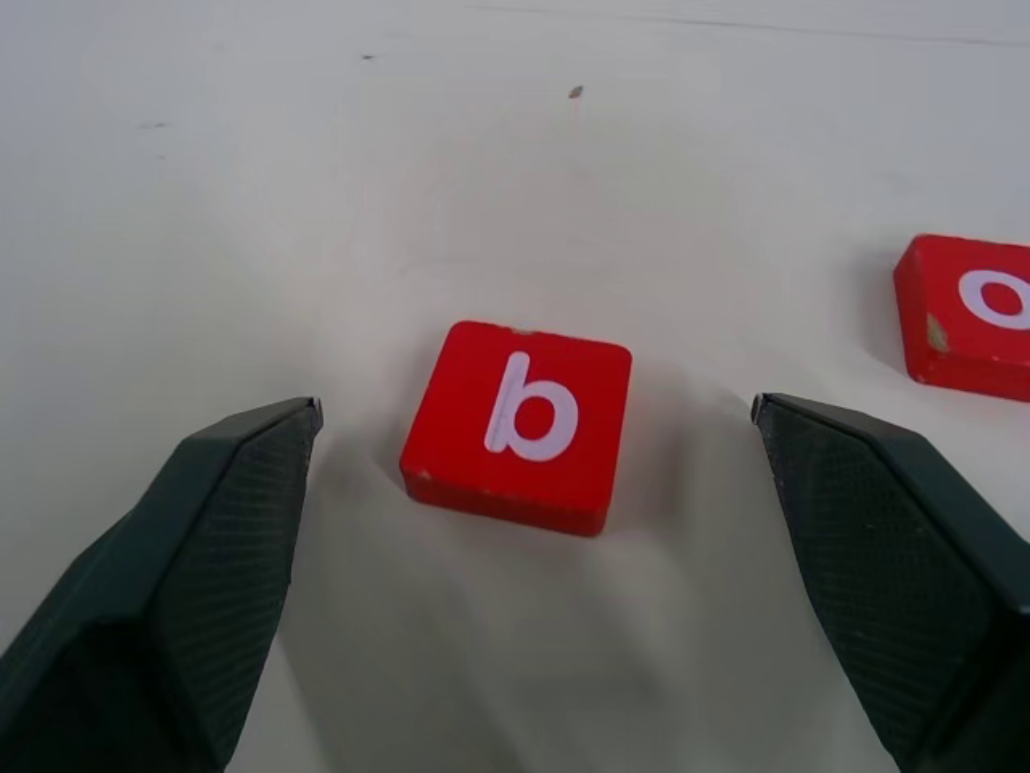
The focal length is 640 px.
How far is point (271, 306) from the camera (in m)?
0.125
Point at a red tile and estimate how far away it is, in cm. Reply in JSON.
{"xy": [512, 442], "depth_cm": 9.5}
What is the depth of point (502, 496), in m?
0.090
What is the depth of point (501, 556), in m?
0.098
